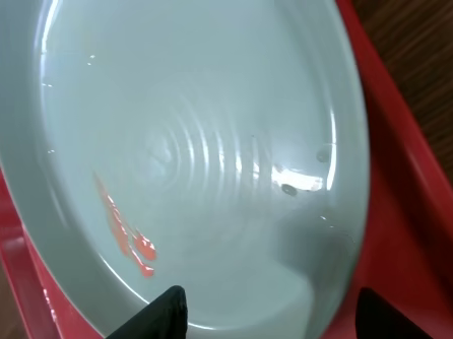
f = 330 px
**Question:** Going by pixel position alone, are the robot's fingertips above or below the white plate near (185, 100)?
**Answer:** The robot's fingertips appear below the white plate near (185, 100) in the 2D image.

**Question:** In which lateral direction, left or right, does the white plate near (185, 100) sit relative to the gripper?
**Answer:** Left, that's it.

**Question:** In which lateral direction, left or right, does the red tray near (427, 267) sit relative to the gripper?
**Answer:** Right, that's it.

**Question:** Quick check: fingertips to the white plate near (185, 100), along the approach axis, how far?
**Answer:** The white plate near (185, 100): 54mm.

